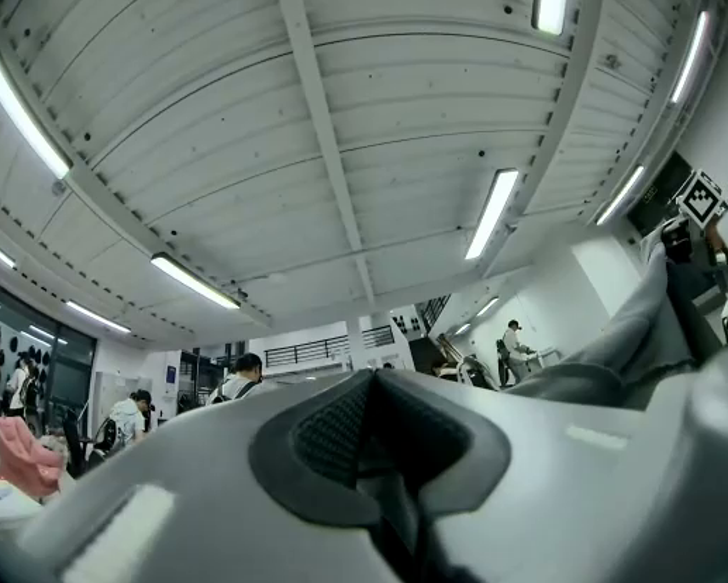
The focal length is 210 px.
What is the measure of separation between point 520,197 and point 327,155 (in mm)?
2235

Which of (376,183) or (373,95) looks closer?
(373,95)

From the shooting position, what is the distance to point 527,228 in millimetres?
2671

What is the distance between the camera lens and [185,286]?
2422 mm

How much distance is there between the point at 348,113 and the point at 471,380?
2267 mm

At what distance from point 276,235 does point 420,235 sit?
5.367 ft

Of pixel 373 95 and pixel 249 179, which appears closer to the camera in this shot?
pixel 373 95

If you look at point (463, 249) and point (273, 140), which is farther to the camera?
point (463, 249)

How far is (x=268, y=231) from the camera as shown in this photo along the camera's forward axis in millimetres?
1946

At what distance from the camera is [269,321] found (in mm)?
3740

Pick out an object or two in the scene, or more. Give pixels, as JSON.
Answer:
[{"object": "grey cloth", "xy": [659, 331]}]

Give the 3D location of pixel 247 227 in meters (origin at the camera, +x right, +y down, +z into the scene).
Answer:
(-1.125, -0.593, 1.829)

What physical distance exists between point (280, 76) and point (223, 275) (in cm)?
232.0

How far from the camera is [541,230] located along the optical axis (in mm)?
2796

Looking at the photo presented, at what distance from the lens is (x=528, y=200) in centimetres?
186.9

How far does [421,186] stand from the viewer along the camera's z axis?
1.767 m

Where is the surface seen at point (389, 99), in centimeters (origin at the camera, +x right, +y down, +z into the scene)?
(15.9, -124.0, 104.3)

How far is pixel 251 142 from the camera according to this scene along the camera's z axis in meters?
1.147
